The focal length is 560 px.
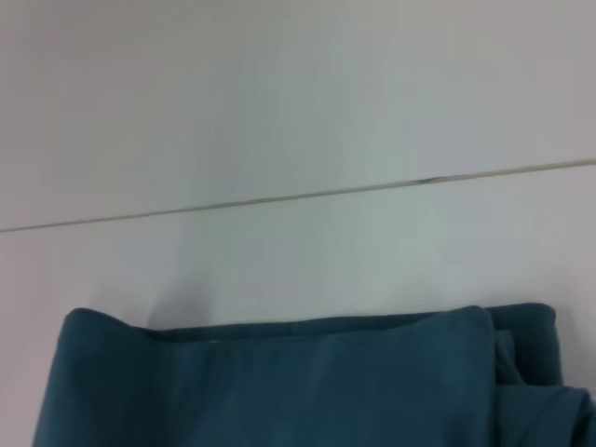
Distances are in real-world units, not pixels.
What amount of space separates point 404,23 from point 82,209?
10.84 inches

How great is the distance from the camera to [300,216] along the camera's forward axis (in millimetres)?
349

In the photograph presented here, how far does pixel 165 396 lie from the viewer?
0.31 metres

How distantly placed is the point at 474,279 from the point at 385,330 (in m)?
0.05

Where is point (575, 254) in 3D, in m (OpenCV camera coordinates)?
(0.130, 0.014, 0.273)

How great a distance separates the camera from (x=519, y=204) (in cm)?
29.7

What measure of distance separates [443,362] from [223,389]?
120 millimetres

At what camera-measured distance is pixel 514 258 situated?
0.930 feet

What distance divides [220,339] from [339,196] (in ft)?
0.36

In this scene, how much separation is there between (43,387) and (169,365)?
9.7 centimetres

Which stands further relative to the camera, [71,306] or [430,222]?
[71,306]

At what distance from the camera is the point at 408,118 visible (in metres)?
0.36

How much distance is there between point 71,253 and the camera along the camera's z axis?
0.41 metres

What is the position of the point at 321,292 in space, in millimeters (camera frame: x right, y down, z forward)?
(10, 38, 316)

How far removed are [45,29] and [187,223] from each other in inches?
14.57

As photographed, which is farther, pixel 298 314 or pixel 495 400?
pixel 298 314

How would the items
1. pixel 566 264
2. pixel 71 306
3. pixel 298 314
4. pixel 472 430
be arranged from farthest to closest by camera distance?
pixel 71 306 → pixel 298 314 → pixel 566 264 → pixel 472 430

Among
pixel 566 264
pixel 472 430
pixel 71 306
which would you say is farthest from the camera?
pixel 71 306

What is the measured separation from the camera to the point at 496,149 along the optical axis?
319 millimetres

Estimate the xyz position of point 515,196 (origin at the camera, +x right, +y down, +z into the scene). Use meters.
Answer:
(0.112, -0.016, 0.300)

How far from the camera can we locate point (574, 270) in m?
0.27

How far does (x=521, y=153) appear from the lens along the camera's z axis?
312 mm

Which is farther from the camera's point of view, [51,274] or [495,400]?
[51,274]
